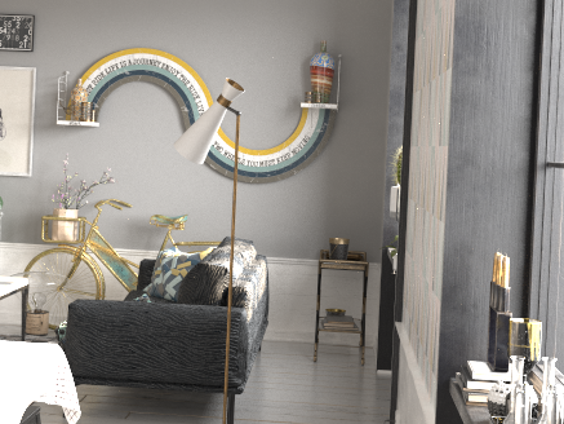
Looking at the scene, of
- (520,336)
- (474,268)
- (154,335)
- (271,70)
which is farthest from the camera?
(271,70)

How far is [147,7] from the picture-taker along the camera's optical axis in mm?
8261

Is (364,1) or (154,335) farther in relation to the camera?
(364,1)

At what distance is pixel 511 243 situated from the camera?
3171mm

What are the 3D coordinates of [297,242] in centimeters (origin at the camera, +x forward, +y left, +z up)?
(830, -11, -22)

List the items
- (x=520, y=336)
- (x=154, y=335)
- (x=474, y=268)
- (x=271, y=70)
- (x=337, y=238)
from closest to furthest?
(x=520, y=336) → (x=474, y=268) → (x=154, y=335) → (x=337, y=238) → (x=271, y=70)

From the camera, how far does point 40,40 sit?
8312 millimetres

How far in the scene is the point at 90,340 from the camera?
18.4 ft

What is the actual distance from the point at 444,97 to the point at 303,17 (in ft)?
15.0

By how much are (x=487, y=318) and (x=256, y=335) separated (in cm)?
354

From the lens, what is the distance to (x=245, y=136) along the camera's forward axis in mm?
8275

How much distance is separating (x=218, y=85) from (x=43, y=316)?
6.75ft

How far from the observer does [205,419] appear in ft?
19.2

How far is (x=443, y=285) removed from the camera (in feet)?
10.5

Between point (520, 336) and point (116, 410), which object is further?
point (116, 410)

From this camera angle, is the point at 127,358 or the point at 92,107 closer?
the point at 127,358

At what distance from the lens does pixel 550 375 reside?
2480 millimetres

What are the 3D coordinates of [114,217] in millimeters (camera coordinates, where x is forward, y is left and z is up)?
(8362, 1234, -41)

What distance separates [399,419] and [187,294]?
4.34 ft

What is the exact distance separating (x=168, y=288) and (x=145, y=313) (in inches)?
56.6

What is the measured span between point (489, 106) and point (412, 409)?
1735 millimetres

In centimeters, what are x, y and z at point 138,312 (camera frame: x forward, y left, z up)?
(565, 71, -49)

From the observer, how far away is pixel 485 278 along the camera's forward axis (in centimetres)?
318
